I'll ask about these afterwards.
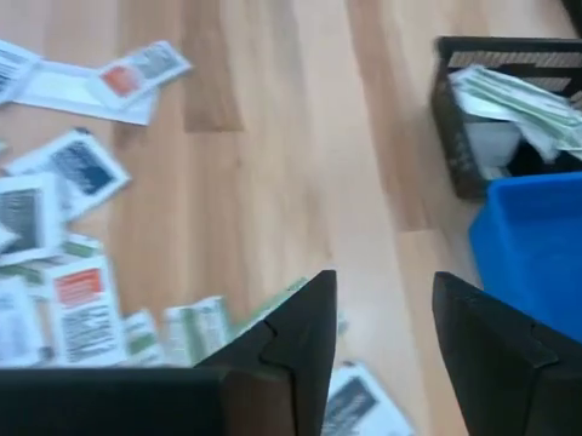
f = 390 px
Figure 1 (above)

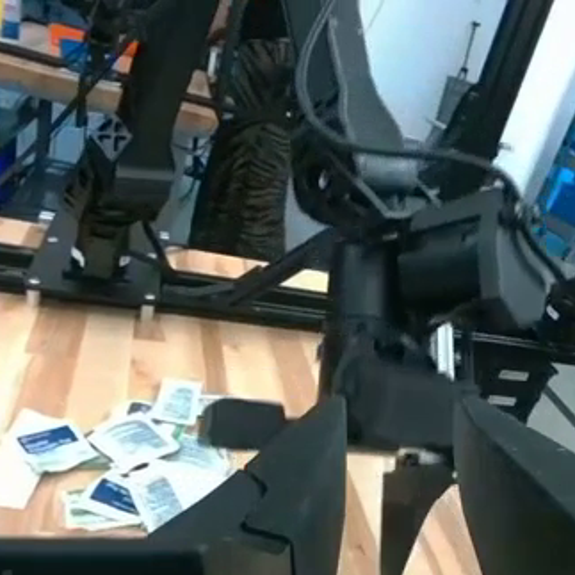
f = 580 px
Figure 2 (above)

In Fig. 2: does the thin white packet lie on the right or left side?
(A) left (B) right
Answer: A
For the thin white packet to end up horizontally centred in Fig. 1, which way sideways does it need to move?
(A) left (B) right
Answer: B
